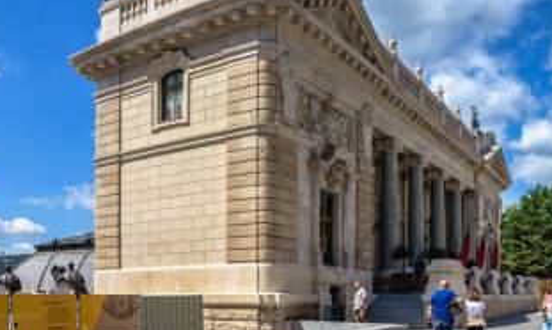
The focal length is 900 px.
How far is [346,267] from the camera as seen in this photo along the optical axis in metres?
30.5

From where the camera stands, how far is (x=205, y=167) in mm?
27480

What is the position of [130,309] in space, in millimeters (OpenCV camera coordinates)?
(-3535, 3509, 22467)

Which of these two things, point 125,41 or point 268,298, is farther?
point 125,41

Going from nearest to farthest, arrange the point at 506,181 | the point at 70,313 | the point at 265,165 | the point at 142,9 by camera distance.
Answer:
the point at 70,313
the point at 265,165
the point at 142,9
the point at 506,181

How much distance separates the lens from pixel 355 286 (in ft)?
96.6

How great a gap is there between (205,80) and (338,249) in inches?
287

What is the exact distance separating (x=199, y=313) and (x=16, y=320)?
490cm

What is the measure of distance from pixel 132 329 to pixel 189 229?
5687 mm

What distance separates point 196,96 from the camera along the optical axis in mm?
28066

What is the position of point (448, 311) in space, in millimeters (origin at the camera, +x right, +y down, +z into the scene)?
(3653, 3099, 19195)

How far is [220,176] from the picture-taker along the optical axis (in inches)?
1058

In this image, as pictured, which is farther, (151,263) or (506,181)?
(506,181)

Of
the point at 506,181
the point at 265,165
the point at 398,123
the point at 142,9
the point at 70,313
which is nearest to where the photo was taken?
the point at 70,313

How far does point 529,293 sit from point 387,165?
15389mm

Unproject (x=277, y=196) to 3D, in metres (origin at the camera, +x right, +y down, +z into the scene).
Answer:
(0.06, 0.88, 26.03)

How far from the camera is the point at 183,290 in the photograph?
1087 inches

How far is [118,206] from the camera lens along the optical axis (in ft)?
101

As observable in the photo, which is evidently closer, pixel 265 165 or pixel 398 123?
pixel 265 165

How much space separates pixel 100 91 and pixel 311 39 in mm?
8441

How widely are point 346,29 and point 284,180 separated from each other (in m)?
7.33

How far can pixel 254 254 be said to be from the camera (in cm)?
2556

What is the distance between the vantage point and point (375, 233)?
3718 cm
